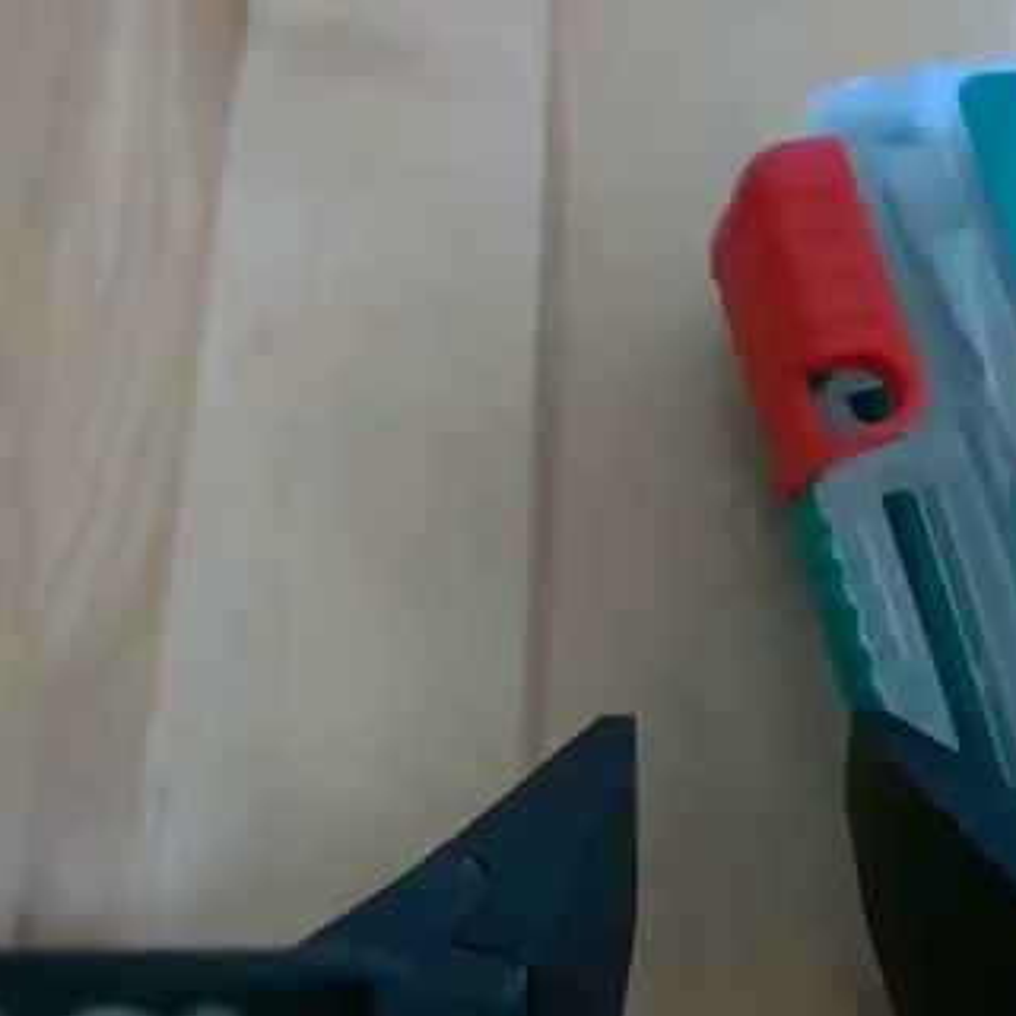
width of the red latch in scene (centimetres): 2.1
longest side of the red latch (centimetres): 3.8
